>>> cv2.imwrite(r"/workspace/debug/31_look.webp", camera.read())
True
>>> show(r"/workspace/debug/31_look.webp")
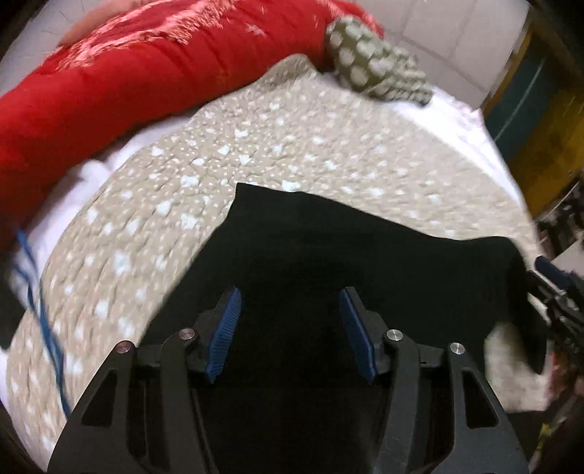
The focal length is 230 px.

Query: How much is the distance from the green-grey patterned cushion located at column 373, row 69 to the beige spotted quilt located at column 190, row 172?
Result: ~16.2 inches
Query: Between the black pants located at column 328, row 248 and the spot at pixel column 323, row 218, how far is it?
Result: ~1.2 inches
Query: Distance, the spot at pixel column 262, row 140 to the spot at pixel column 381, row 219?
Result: ~6.2 inches
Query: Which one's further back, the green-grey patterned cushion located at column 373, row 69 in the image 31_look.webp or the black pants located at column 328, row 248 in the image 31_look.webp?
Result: the green-grey patterned cushion
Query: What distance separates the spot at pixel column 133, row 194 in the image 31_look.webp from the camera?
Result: ~6.2 inches
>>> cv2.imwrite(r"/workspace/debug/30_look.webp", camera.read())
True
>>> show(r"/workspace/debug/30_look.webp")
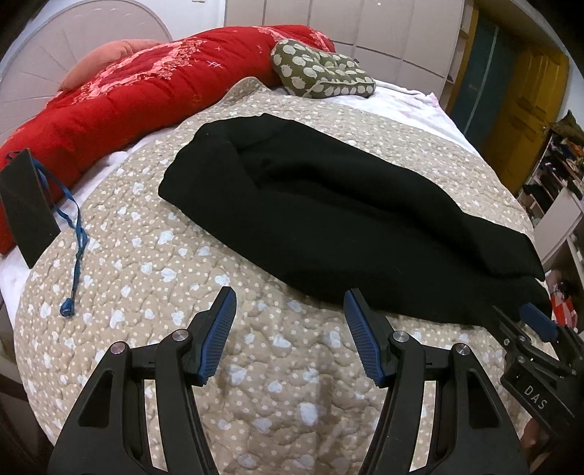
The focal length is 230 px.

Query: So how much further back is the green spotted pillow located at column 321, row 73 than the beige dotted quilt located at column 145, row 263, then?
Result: ~12.4 inches
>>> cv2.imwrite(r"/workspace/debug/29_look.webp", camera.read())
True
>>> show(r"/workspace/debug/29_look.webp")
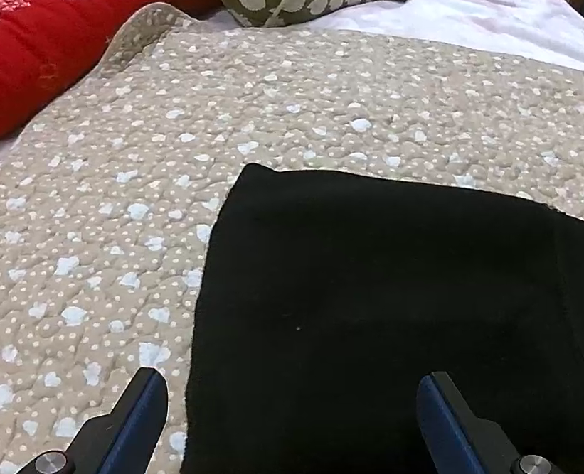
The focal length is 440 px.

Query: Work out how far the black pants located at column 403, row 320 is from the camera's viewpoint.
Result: ~6.7 inches
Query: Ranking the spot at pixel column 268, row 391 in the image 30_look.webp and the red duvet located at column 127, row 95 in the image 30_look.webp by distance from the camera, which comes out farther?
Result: the red duvet located at column 127, row 95 in the image 30_look.webp
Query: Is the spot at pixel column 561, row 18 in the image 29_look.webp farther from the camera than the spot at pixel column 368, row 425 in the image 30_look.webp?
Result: yep
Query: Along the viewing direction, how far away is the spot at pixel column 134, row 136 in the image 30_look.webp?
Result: ~12.1 inches
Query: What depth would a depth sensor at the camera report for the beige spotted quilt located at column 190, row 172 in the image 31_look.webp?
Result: ~7.5 inches
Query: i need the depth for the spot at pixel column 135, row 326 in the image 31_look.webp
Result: ~4.7 inches
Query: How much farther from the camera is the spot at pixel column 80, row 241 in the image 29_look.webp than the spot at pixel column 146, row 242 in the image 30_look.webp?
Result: 2.9 inches
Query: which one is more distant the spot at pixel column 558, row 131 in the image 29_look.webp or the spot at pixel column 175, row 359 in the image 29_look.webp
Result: the spot at pixel column 558, row 131 in the image 29_look.webp
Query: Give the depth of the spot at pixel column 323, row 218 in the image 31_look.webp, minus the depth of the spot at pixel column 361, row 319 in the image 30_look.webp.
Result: 3.8 inches
